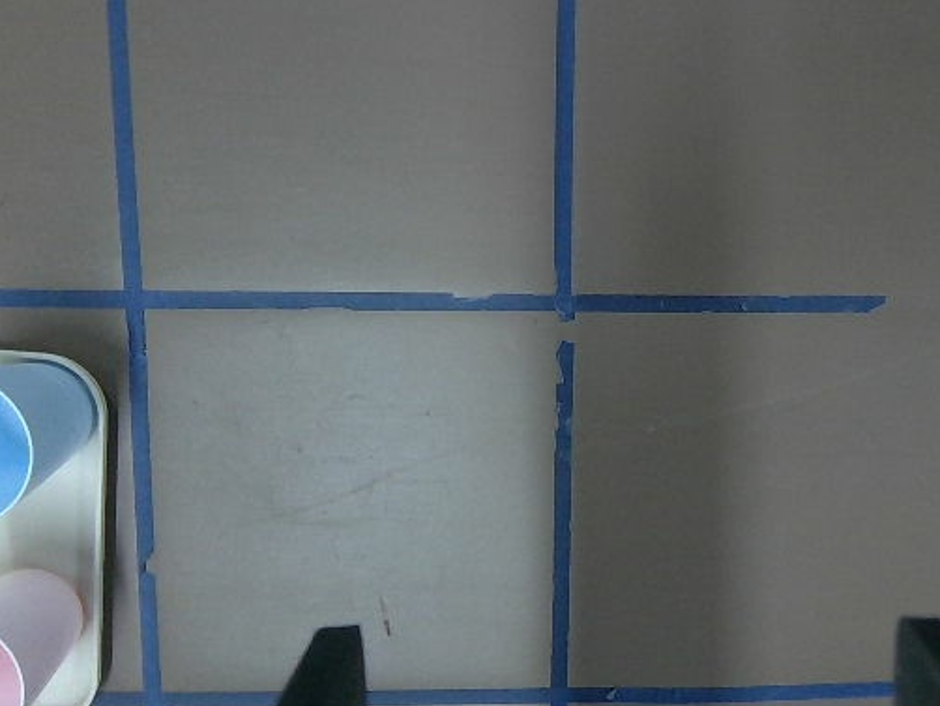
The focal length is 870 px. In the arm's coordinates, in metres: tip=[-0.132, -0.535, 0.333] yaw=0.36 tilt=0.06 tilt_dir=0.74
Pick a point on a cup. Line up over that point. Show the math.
Cup: pixel (17, 624)
Going straight down, the gripper lands at: (552, 375)
Gap right in the picture ~ -0.276 m
Gap up in the picture ~ -0.110 m
Picture right, in the arm's axes = (cos(yaw), sin(yaw)) = (cos(0.36), sin(0.36)) = (0.936, 0.352)
Picture up, in the arm's axes = (-sin(yaw), cos(yaw)) = (-0.352, 0.936)
Move = gap right * picture right + gap up * picture up = -0.276 * (0.936, 0.352) + (-0.110) * (-0.352, 0.936) = (-0.220, -0.200) m
Target = tip + move = (-0.132, -0.535) + (-0.220, -0.200) = (-0.352, -0.735) m
Distance to move = sqrt((-0.220)**2 + (-0.200)**2) = 0.297 m
Already lined up (within 0.02 m)? 0.297 >= 0.02, so no
